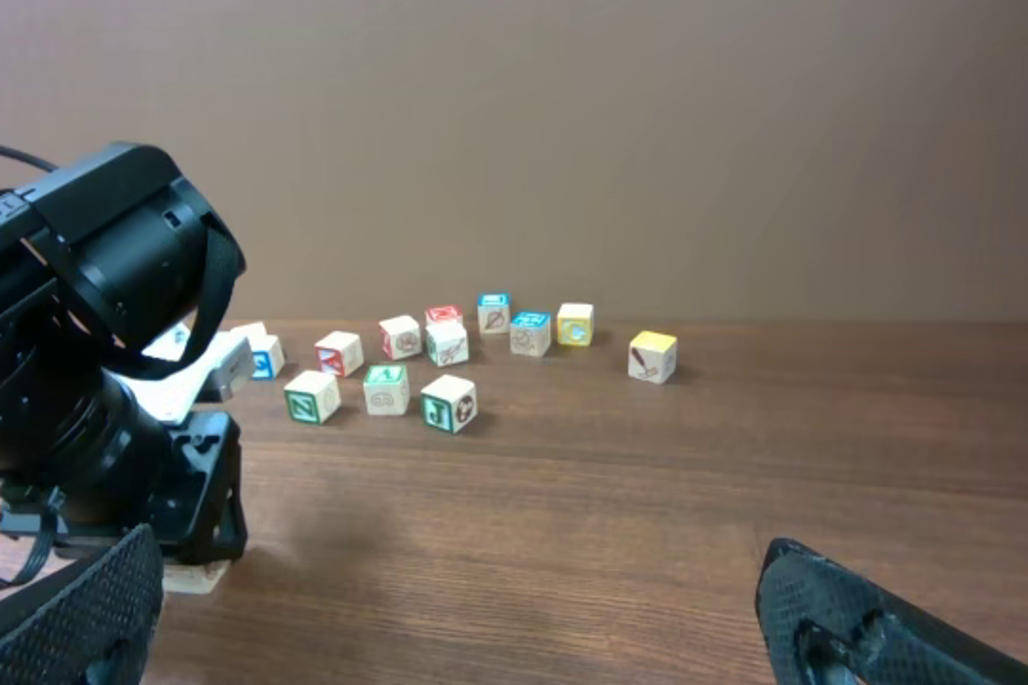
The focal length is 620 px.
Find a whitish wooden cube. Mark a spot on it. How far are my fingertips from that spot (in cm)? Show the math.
Where the fingertips would meet: at (459, 567), depth: about 9.5 cm
Whitish wooden cube: at (448, 396), depth: about 45.7 cm
Ahead = object depth - fingertip depth = 45.7 - 9.5 = 36.2 cm
Right of the fingertips: about -0.9 cm
Down from the fingertips: about 0.7 cm
Total distance = sqrt(ahead^2 + right^2 + down^2) = sqrt(36.2^2 + (-0.9)^2 + 0.7^2) = 36.2 cm
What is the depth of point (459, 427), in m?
0.465
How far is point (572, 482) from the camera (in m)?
0.400
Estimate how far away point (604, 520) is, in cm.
36.6
